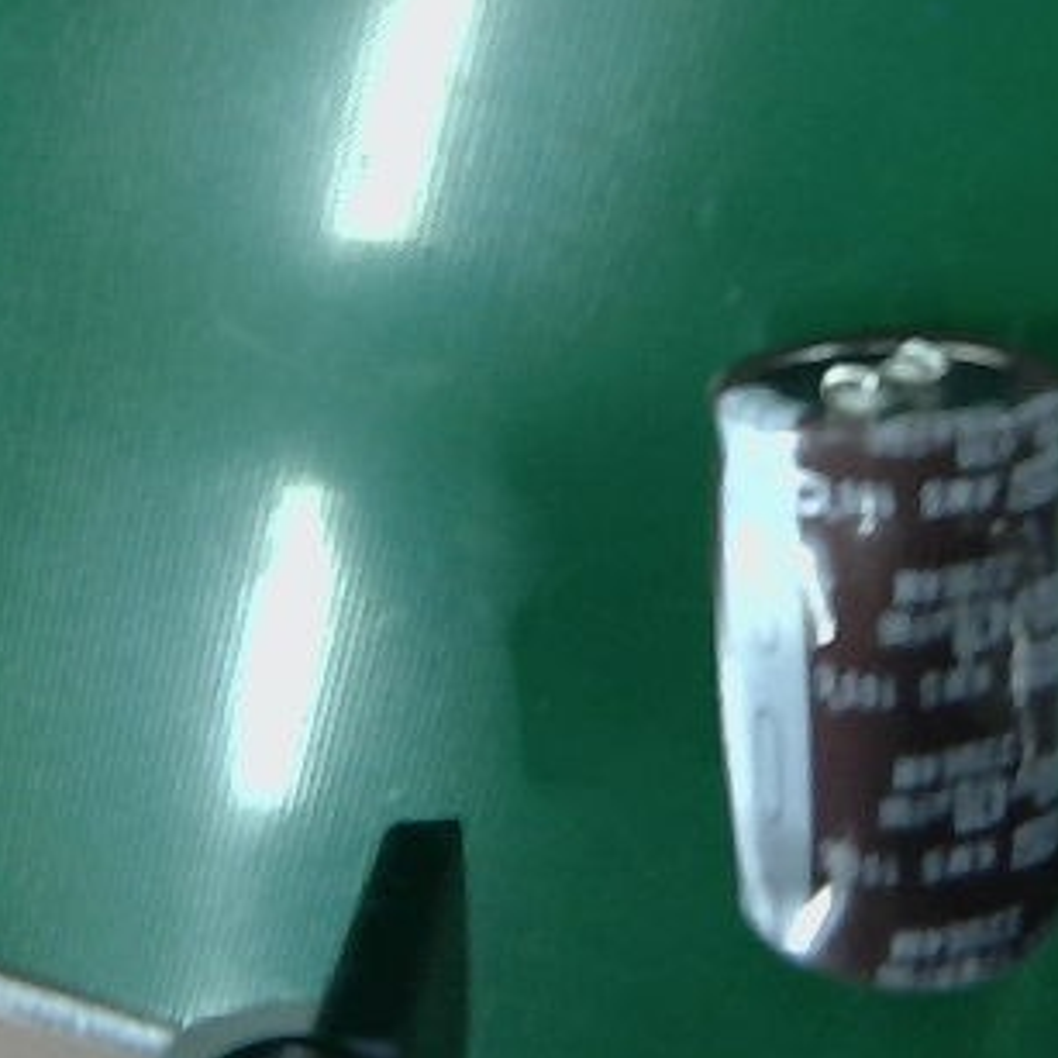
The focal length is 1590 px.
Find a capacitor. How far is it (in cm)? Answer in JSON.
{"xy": [897, 663], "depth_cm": 12.4}
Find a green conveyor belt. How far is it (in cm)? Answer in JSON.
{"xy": [225, 184], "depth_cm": 15.4}
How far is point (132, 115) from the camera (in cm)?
15.4
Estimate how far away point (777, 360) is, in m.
0.15
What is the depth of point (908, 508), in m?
0.12
